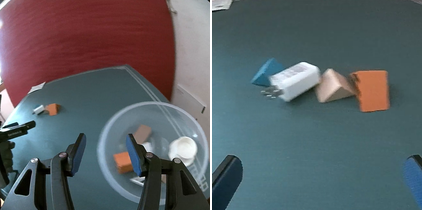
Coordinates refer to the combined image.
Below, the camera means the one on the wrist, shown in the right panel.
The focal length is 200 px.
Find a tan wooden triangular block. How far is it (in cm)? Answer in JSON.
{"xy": [333, 86], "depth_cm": 21.0}
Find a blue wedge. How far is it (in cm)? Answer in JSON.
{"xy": [267, 72], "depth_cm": 22.1}
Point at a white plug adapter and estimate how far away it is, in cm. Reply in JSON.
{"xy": [294, 81], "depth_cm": 19.9}
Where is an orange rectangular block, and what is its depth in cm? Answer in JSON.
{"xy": [373, 91], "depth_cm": 20.5}
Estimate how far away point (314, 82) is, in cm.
21.4
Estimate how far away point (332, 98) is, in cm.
21.5
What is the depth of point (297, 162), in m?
0.162
